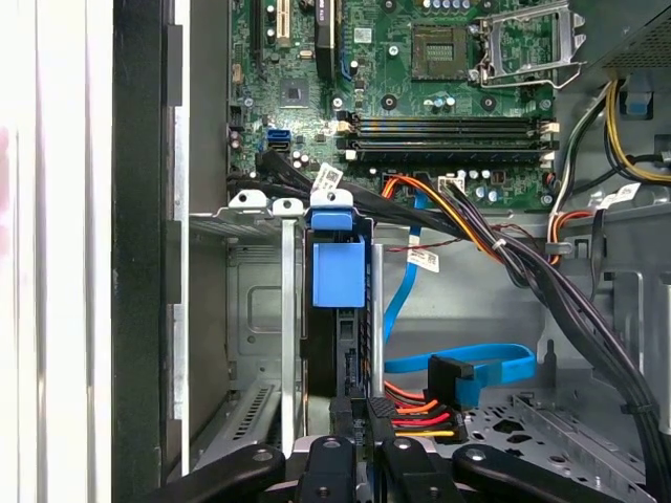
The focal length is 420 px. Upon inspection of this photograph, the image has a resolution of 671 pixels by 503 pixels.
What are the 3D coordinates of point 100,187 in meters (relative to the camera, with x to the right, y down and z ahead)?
(-0.187, -0.057, 0.331)

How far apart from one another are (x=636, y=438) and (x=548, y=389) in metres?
0.092

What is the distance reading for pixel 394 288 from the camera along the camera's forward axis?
0.327 metres

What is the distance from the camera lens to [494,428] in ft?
0.909

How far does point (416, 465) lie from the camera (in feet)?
0.320

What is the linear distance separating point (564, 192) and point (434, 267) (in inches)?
4.88

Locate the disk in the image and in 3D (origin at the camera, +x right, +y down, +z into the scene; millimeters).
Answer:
[338, 304], at (2, 19, 170)

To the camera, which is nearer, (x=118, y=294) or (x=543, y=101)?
(x=118, y=294)

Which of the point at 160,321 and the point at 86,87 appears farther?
the point at 86,87

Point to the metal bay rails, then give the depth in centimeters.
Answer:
[285, 315], 17.3 centimeters

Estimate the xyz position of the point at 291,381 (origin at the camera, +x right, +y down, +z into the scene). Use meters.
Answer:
(-0.017, 0.052, 0.174)

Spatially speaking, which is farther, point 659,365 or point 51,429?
point 51,429

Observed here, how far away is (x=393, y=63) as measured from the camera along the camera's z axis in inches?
12.38

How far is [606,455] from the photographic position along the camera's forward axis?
0.228 m

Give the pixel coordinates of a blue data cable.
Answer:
(510, 368)

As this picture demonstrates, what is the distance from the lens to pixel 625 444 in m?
0.240

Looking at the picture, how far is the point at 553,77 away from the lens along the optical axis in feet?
1.004

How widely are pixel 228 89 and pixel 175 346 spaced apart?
0.727ft

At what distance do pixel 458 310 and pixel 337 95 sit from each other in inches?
7.55

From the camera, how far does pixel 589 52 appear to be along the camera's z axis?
281mm
